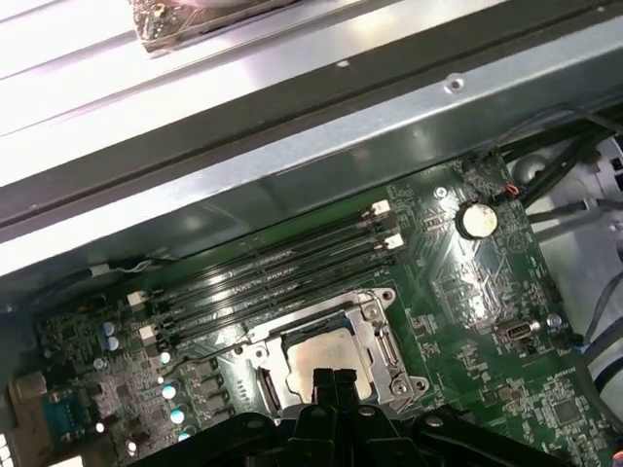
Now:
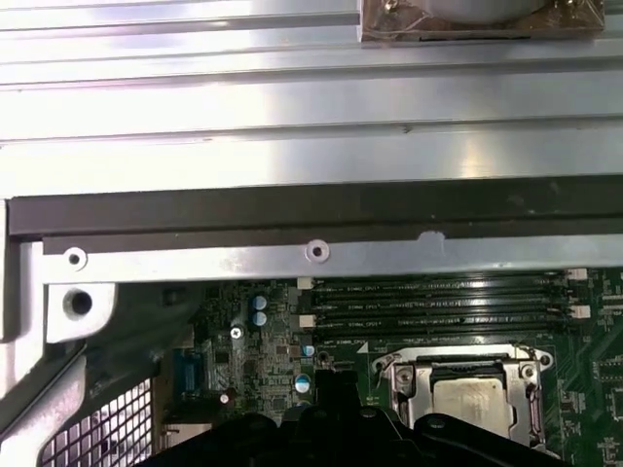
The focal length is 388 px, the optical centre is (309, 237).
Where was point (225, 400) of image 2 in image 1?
[101, 428]
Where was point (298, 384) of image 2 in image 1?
[164, 392]
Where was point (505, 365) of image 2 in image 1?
[348, 312]
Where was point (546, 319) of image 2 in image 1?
[378, 257]
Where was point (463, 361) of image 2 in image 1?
[311, 321]
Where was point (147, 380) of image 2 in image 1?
[3, 436]
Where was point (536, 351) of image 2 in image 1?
[376, 290]
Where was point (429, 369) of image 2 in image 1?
[278, 338]
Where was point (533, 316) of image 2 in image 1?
[366, 258]
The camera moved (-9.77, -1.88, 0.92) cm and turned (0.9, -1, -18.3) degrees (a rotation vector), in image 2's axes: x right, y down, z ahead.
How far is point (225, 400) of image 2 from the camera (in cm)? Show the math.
Same point in image 1: (101, 428)
Lens distortion: small
Without the rotation = (101, 428) rotated by (-0.9, 1, 18.3) degrees = (58, 360)
Disparity in x = 58 - 225 = -167 px
Pixels from centre = 58 - 309 = -251 px
Depth = (focal length × move right - pixels from centre × move ahead) / disparity = (388 × (-9.77) - (-251) × 0.92) / (-167) = (-3790.76 - (-230.92)) / (-167) = -3559.84 / (-167) = 21.3 cm
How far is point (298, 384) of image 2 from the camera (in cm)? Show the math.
Same point in image 1: (164, 392)
Lens distortion: small
Without the rotation = (164, 392) rotated by (-0.9, 1, 18.3) degrees = (129, 345)
Disparity in x = 129 - 298 = -169 px
Pixels from centre = 129 - 309 = -180 px
Depth = (focal length × move right - pixels from centre × move ahead) / disparity = (388 × (-9.77) - (-180) × 0.92) / (-169) = (-3790.76 - (-165.6)) / (-169) = -3625.16 / (-169) = 21.5 cm
